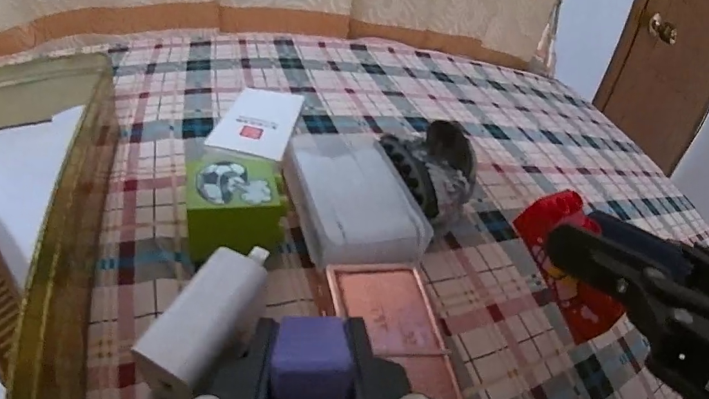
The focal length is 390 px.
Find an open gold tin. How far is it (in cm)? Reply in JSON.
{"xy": [64, 203], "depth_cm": 11.8}
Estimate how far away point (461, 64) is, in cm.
43.2
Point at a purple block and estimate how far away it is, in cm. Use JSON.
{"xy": [310, 374], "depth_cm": 9.0}
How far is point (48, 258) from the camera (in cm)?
10.0
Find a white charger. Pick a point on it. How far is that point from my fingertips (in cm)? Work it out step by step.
Where the fingertips would meet: pixel (309, 333), depth ~ 13.1 cm
White charger: pixel (206, 316), depth ~ 11.0 cm
Ahead = object depth - fingertip depth = 11.0 - 13.1 = -2.1 cm
Right of the fingertips ~ -3.0 cm
Down from the fingertips ~ -1.0 cm
Total distance = sqrt(ahead**2 + right**2 + down**2) = sqrt((-2.1)**2 + (-3.0)**2 + (-1.0)**2) = 3.8 cm
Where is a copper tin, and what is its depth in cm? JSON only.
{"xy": [396, 316], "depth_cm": 14.4}
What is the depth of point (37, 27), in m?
0.307
